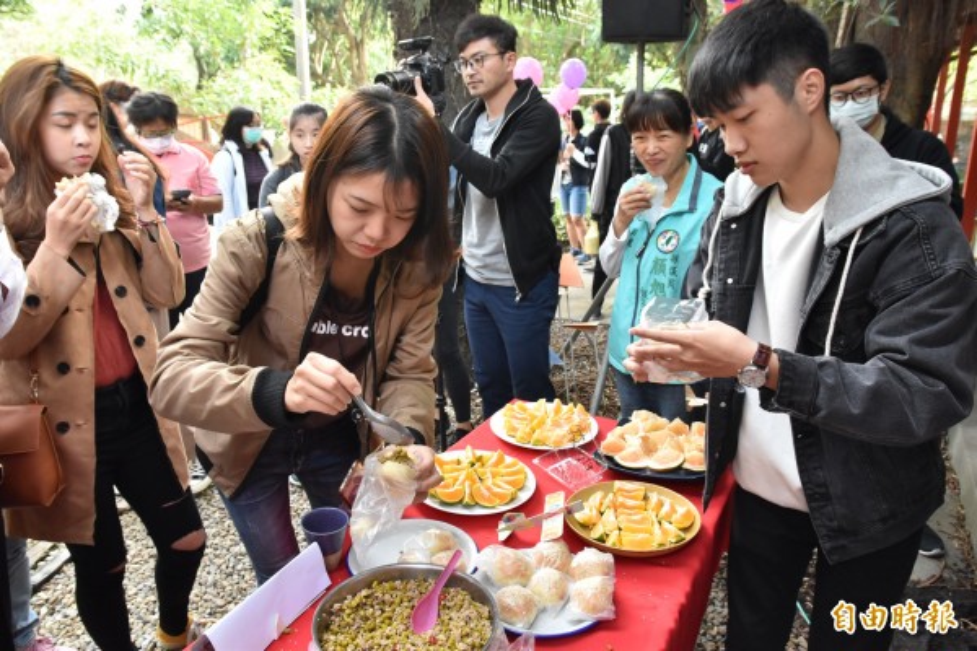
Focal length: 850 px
Determine the length of the white plate seen at (401, 537). I need it in centimetres. Answer in JSON.

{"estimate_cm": 22}

Of the person holding camera seen at (505, 214) and the white plate seen at (401, 537), which one is farther from the camera? Answer in JSON.

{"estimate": "person holding camera"}

Could you figure out which of the man wearing face mask seen at (181, 187) and the plate of sliced orange seen at (634, 518) is farther away? Answer in JSON.

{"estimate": "man wearing face mask"}

Can u tell how long the plate of sliced orange seen at (634, 518) is
I need it in centimetres. Answer in JSON.

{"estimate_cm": 26}

What's the as-the-crow-flies distance from the white plate seen at (401, 537) to the person holding camera seen at (505, 214)? I need it in centimetres. Answer in JSON.

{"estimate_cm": 152}

